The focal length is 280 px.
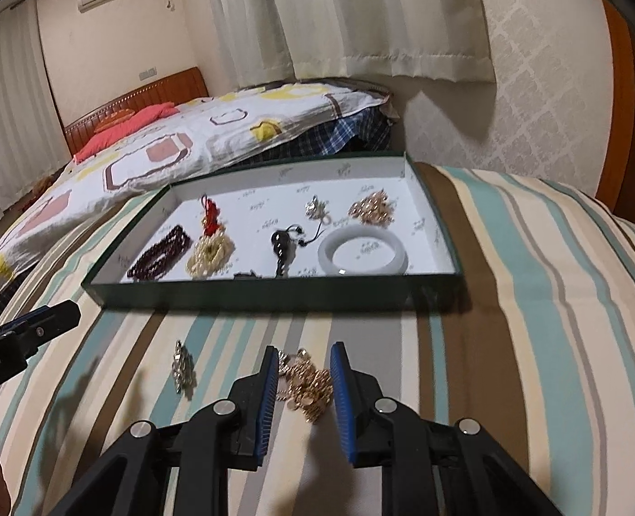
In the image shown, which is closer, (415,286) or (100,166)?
(415,286)

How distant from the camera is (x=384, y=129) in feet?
2.907

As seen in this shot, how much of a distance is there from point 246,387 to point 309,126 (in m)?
0.774

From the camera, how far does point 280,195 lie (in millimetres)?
322

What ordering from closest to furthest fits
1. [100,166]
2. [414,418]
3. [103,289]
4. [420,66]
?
[414,418], [103,289], [420,66], [100,166]

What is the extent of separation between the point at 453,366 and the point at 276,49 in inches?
53.59

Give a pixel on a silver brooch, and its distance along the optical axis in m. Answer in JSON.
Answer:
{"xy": [182, 368], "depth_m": 0.154}

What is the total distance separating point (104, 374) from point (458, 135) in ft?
3.054

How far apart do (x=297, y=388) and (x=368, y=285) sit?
0.235ft

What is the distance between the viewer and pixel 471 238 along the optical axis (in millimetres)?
221

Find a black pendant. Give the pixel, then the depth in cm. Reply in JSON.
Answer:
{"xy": [282, 243], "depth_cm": 23.1}

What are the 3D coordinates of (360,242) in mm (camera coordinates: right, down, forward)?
(37, -14, 235)

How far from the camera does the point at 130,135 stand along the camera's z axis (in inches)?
59.46

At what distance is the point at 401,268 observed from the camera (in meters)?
0.200

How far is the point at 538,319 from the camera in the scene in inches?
5.79

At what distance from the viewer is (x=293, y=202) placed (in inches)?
12.01

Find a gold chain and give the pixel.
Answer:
(307, 384)

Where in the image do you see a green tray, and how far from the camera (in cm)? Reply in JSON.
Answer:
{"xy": [275, 295], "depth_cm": 17.5}

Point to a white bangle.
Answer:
(362, 250)

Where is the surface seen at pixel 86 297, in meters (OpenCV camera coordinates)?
(-0.265, 0.038, 0.237)

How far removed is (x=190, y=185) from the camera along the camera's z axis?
0.352 metres

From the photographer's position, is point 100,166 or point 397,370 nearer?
point 397,370
